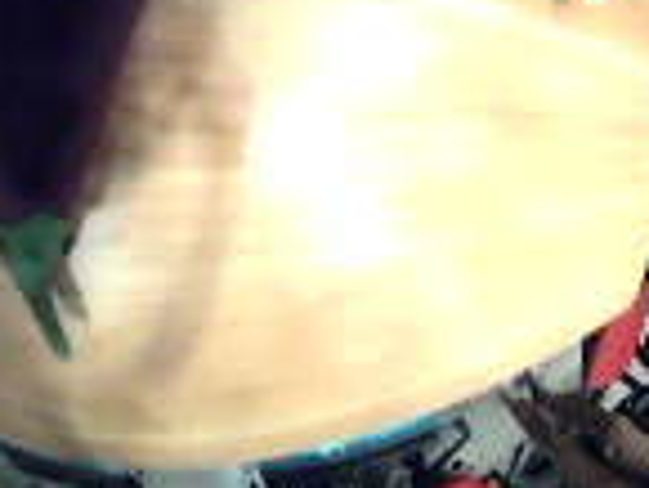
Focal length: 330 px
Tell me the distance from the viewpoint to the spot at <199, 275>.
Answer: 19 cm
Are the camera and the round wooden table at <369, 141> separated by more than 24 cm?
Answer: no
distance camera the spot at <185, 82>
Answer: 15 cm
